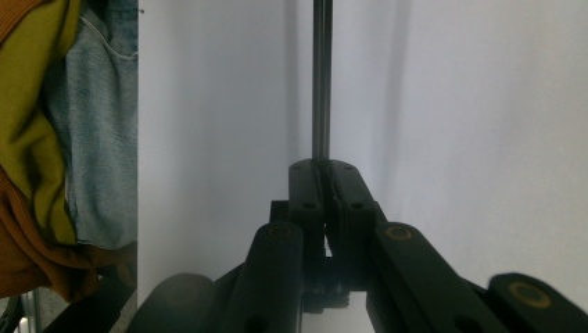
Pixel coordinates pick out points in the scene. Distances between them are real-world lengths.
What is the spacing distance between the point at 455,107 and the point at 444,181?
36mm

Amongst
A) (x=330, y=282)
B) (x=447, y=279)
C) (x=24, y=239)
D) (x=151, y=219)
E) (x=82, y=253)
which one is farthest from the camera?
(x=82, y=253)

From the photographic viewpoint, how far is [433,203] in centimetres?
15.2

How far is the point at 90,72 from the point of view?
213 mm

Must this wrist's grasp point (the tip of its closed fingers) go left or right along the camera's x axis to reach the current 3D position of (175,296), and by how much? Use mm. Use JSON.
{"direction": "left", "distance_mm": 30}

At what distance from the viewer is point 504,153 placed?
0.145 m

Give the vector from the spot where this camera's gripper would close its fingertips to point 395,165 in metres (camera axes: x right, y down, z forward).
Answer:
(0.043, -0.007, 0.039)

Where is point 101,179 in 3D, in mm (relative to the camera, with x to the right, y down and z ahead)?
(-152, 11, 237)

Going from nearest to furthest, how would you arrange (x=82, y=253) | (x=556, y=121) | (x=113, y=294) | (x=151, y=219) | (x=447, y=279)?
(x=447, y=279)
(x=556, y=121)
(x=151, y=219)
(x=82, y=253)
(x=113, y=294)

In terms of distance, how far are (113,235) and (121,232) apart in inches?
0.40

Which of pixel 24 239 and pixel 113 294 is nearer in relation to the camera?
pixel 24 239

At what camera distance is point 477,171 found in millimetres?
147

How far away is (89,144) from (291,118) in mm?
167

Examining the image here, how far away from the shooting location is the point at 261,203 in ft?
0.533

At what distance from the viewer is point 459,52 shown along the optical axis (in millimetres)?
141

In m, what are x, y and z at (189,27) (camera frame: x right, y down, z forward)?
(-0.053, -0.071, 0.153)

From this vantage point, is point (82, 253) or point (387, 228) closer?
point (387, 228)

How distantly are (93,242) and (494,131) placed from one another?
324mm

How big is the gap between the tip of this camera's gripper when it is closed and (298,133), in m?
0.049

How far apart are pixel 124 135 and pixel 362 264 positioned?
0.210 metres

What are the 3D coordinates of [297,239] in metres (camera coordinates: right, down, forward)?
(0.001, 0.016, 0.067)

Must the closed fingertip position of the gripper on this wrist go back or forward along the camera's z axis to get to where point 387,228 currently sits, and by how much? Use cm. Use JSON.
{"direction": "back", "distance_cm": 4.1}

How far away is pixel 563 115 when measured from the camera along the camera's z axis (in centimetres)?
13.9

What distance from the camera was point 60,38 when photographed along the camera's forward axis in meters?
0.196

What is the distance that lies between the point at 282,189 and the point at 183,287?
0.105 m

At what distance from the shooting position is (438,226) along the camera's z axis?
153mm
